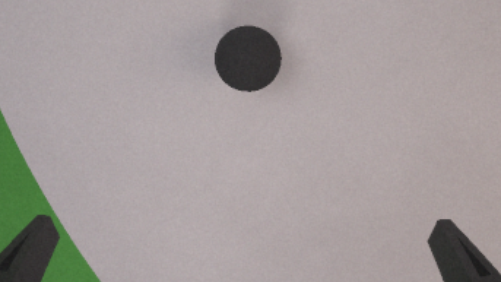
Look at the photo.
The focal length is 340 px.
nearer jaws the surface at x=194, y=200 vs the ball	The ball.
